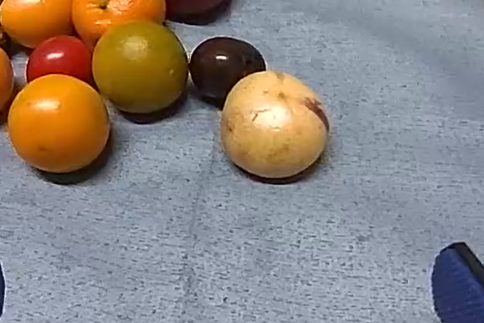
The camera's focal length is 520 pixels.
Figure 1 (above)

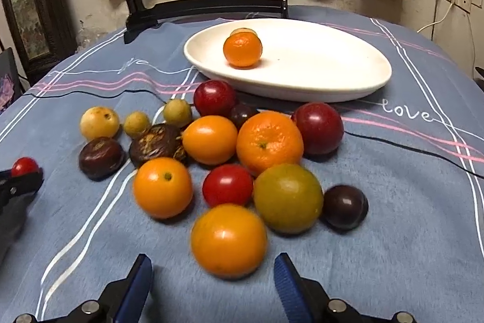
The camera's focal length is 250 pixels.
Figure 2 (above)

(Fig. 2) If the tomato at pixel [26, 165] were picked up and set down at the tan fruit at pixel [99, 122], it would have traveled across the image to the right.
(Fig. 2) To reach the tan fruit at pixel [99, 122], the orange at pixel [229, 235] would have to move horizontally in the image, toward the left.
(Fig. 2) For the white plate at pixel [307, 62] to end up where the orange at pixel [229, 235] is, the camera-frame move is 11.0 cm to the left, 18.5 cm down and 15.3 cm back.
